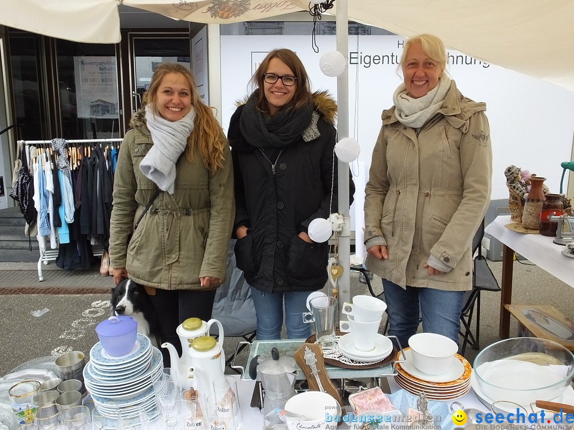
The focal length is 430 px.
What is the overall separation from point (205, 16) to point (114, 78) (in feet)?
17.7

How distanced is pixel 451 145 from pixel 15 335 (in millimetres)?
3634

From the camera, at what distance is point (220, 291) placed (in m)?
2.74

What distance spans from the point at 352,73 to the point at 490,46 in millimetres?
2896

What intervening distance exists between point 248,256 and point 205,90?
406 cm

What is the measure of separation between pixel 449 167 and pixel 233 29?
4.24m

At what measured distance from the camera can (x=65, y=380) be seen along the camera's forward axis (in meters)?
1.45

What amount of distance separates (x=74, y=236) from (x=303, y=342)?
3919 mm

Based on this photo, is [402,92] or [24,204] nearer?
[402,92]

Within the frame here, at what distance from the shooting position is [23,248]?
5562mm

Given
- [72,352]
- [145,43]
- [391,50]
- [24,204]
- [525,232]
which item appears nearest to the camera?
[72,352]

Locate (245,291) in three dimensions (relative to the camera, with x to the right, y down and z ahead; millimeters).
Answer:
(-262, 490, 2756)

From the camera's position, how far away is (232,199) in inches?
77.5

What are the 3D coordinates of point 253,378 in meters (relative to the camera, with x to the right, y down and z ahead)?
(-0.10, 0.50, 1.31)

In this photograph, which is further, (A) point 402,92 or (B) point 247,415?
(A) point 402,92

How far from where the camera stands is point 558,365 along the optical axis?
4.50 feet

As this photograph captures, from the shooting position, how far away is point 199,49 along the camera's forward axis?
5.69 metres

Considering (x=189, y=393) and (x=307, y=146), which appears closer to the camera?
(x=189, y=393)

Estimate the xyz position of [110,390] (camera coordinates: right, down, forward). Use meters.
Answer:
(-0.52, 0.52, 1.28)

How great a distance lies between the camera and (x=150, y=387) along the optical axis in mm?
1343

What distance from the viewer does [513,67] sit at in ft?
9.27

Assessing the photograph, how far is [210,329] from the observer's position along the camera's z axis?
7.61 ft

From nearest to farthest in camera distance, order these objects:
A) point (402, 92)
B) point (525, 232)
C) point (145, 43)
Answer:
point (402, 92) < point (525, 232) < point (145, 43)
